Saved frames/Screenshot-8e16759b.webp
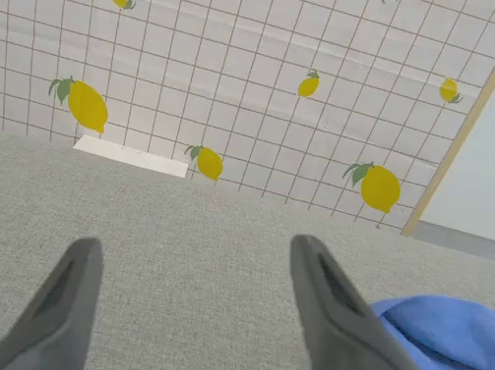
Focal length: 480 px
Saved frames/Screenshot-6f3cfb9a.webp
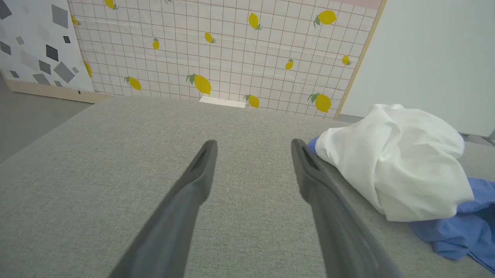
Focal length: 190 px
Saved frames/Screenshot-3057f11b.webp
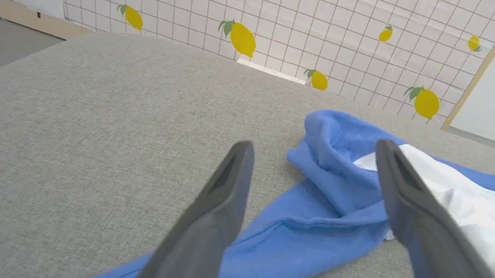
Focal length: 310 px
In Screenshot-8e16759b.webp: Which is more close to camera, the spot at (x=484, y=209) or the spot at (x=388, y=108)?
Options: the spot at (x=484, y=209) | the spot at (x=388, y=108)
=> the spot at (x=388, y=108)
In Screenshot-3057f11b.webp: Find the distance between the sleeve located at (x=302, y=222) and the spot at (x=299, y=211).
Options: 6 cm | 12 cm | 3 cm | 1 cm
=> 3 cm
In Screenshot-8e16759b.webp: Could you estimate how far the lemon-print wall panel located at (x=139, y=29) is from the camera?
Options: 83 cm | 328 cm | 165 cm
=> 83 cm
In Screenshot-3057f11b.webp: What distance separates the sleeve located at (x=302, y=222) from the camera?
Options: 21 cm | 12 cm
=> 21 cm
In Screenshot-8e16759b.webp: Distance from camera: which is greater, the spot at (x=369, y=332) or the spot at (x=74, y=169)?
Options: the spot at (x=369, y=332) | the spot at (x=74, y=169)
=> the spot at (x=74, y=169)
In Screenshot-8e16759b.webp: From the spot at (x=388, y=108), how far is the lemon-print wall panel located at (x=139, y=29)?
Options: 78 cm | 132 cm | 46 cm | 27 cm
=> 46 cm
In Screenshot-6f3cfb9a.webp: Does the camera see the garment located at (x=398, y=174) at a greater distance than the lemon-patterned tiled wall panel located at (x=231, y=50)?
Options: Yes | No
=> No
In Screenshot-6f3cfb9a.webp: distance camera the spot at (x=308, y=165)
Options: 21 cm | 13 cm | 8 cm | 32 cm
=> 8 cm
